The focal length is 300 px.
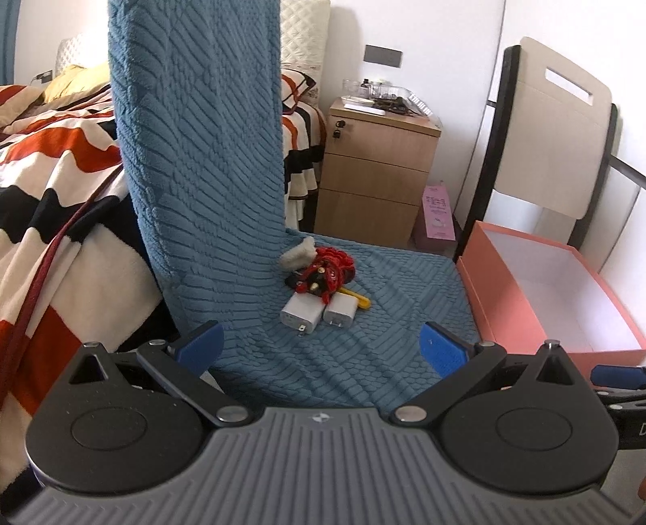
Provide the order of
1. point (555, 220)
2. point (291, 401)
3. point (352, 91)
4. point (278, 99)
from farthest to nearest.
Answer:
1. point (352, 91)
2. point (555, 220)
3. point (278, 99)
4. point (291, 401)

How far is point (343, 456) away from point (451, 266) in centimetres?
61.1

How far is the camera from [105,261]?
0.831 feet

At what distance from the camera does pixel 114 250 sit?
26.7cm

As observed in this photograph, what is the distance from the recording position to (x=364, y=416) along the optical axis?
0.198 feet

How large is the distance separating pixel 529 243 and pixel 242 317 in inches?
23.44

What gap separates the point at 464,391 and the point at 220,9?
38.7 cm

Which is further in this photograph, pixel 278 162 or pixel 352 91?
pixel 352 91

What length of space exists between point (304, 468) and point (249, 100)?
432mm

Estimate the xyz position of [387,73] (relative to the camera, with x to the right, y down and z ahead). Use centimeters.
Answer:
(31.6, -87.2, 125.4)

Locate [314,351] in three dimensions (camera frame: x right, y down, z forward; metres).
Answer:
(-0.011, 0.131, 0.392)

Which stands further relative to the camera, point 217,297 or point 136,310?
point 217,297

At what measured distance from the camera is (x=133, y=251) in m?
0.283

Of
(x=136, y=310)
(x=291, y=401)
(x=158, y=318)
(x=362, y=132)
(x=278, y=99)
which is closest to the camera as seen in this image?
(x=136, y=310)

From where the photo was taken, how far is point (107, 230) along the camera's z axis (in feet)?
0.908

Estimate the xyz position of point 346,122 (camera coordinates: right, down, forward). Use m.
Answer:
(0.084, -0.468, 1.010)

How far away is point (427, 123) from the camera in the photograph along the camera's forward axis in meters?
1.039

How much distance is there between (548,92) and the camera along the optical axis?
1.356ft

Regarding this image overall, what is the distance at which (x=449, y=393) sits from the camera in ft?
0.220

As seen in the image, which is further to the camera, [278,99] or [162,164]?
[278,99]

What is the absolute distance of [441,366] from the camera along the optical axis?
0.113 m

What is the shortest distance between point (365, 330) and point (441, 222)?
1101 mm

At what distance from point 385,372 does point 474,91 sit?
4.821ft
